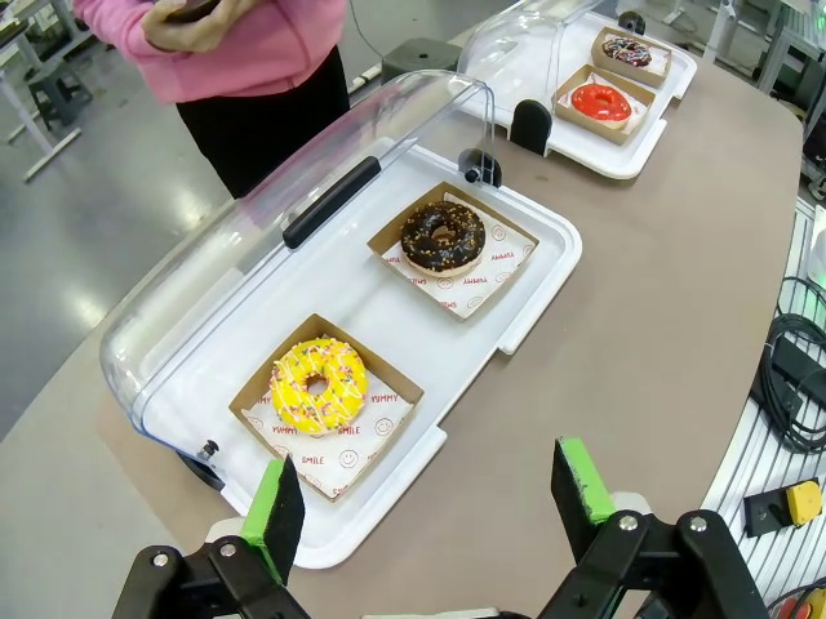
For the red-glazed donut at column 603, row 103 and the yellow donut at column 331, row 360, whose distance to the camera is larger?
The red-glazed donut
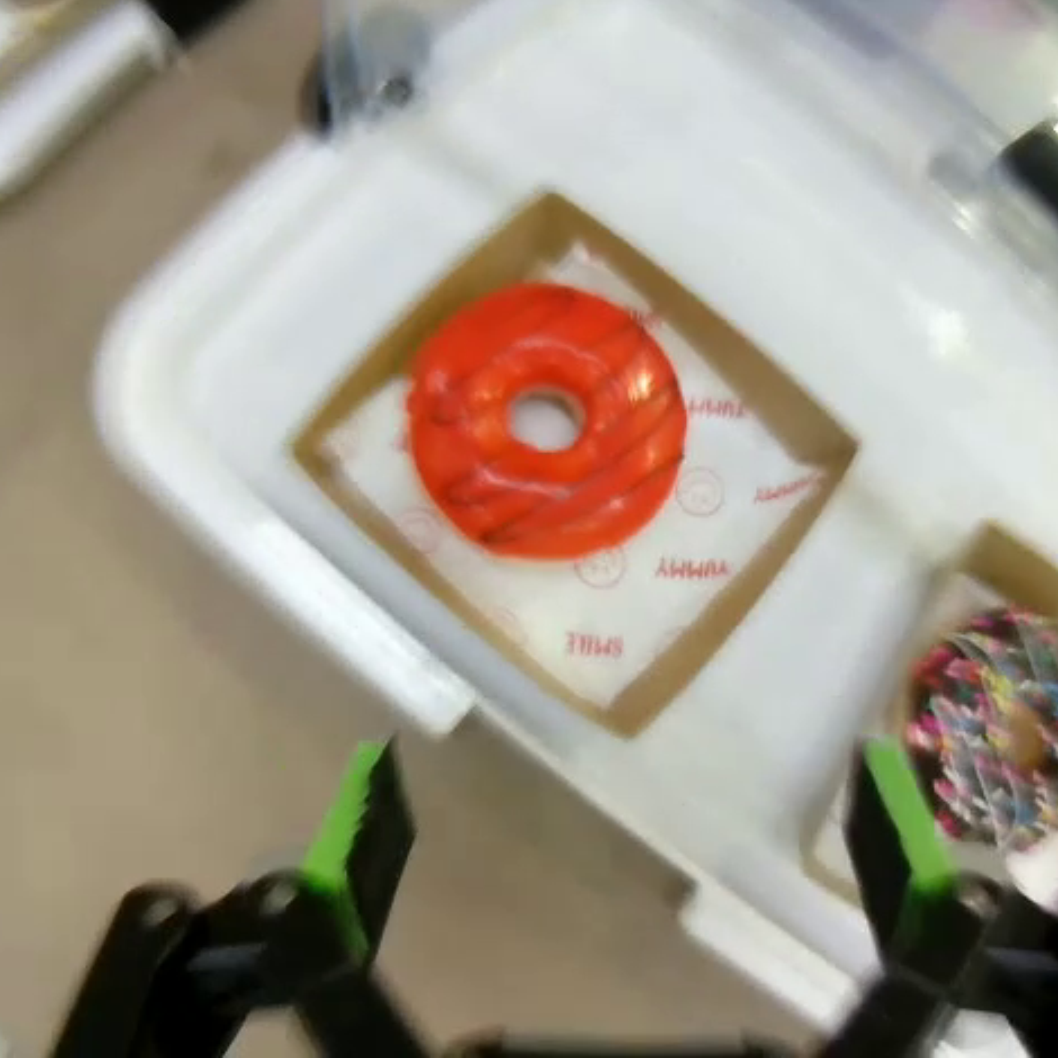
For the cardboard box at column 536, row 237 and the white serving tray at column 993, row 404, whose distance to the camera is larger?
The white serving tray
